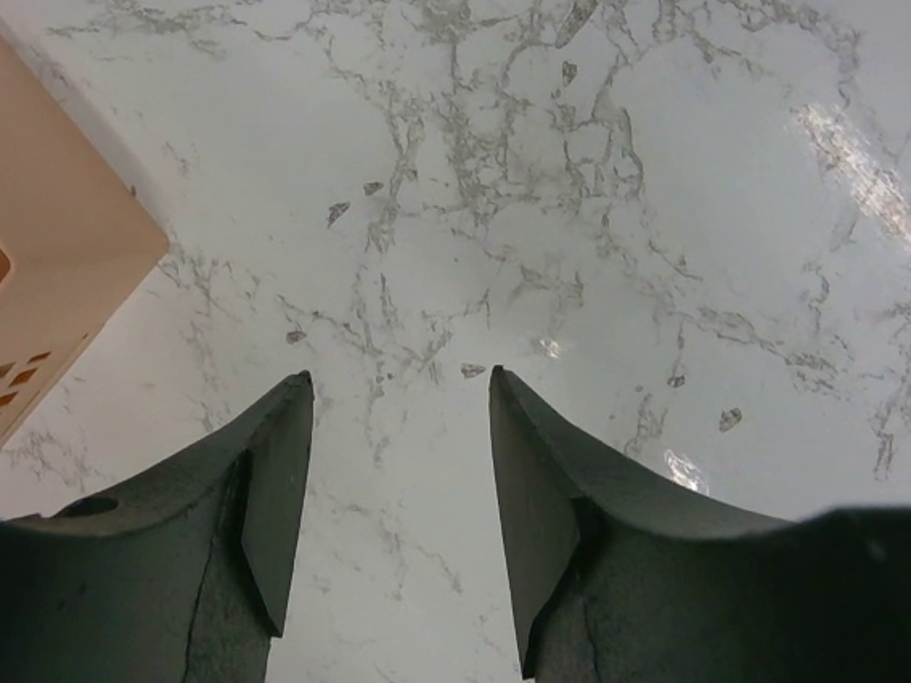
Prompt: Which way, and how far, should the hand shift sideways to be centered on the tan wooden holder located at (16, 240)? Round it. Tell me briefly.
Response: Probably 6 in to the left.

Prompt: Along the gripper's pointing direction, would the tan wooden holder located at (16, 240) lie beyond a 1 in advance?
Response: Yes

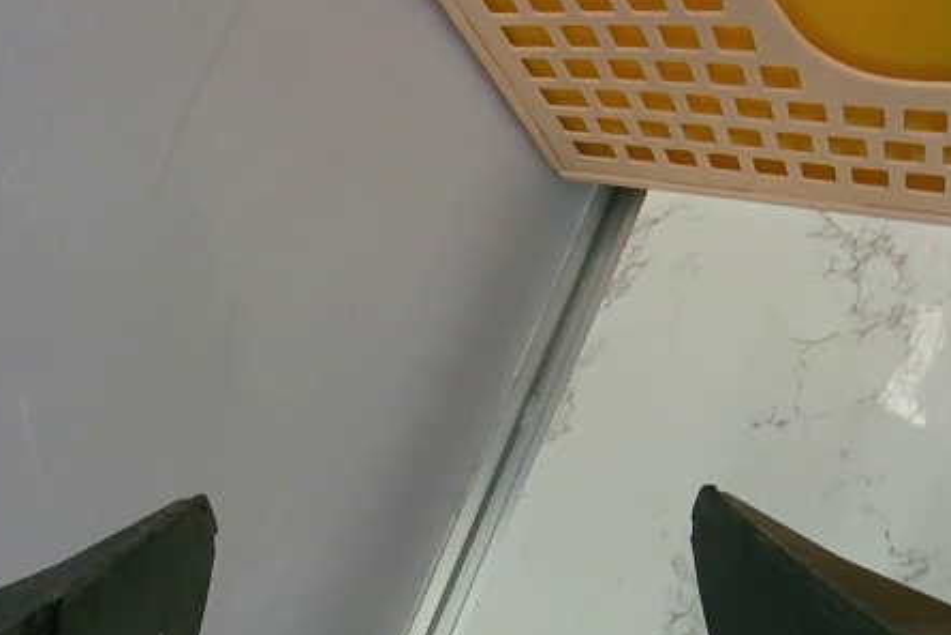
Prompt: Which way, and how far, should the hand shift sideways to be centered on the white basket located at (648, 58)? Round it. Tell me briefly.
Response: Probably 3 in to the right.

Prompt: Along the gripper's pointing direction, would the white basket located at (648, 58) lie beyond a 4 in advance?
Response: Yes

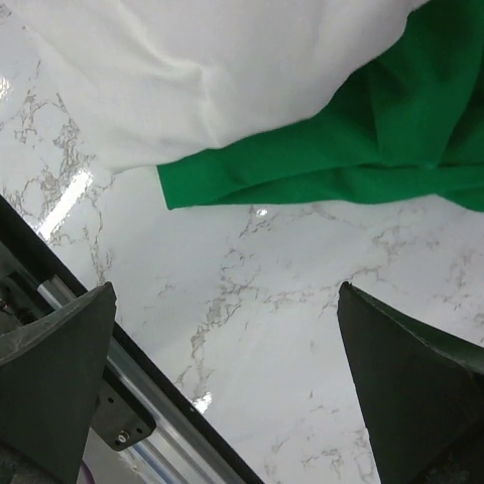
Prompt: Which way, and how far, should the hand shift sideways to be centered on the green t-shirt located at (448, 116)? Round it. Tell me briefly.
Response: Probably 4 in to the right.

Prompt: Along the gripper's pointing direction, would the green t-shirt located at (448, 116) lie beyond a 6 in advance?
Response: No

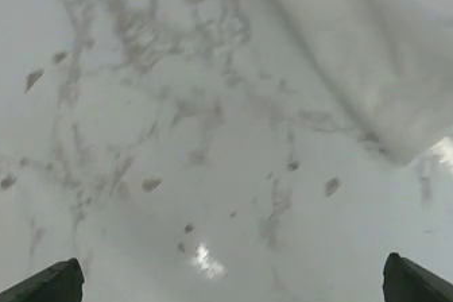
Prompt: Which way, and how far, should the hand shift sideways to be centered on the white cloth located at (414, 7)? Round it. Tell me briefly.
Response: Probably 4 in to the right.

Prompt: Along the gripper's pointing direction, would the white cloth located at (414, 7) lie beyond a 8.5 in advance?
Response: No

